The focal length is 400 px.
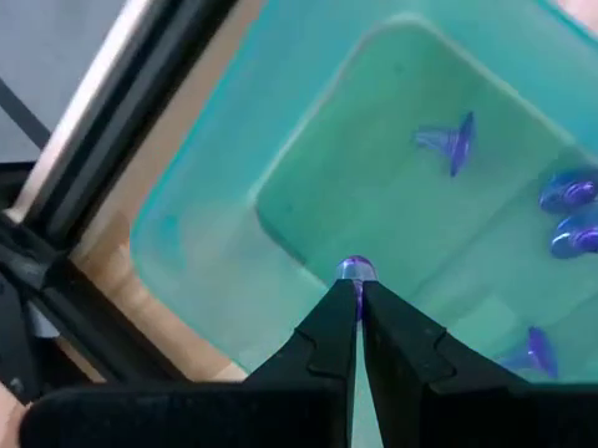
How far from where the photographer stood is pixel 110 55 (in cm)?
17.5

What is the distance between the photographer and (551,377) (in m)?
0.159

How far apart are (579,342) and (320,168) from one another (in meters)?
0.126

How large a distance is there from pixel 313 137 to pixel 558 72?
0.303 feet

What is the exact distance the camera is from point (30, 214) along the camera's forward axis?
0.662 ft

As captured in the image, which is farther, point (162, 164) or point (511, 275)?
point (162, 164)

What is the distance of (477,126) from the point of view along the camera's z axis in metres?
0.147

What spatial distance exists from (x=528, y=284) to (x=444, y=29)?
10.3 centimetres

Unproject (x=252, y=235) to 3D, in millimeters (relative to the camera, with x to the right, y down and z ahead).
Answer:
(-21, 5, 186)

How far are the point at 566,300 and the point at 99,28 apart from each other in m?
1.268

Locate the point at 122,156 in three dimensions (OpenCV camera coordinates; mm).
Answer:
(-81, -31, 190)

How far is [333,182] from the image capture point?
0.557 ft

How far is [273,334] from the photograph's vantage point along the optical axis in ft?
0.645

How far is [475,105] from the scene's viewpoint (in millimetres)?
146

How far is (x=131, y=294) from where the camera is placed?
0.718ft

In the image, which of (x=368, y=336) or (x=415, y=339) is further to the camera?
(x=368, y=336)

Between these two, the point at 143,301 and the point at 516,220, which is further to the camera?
the point at 143,301
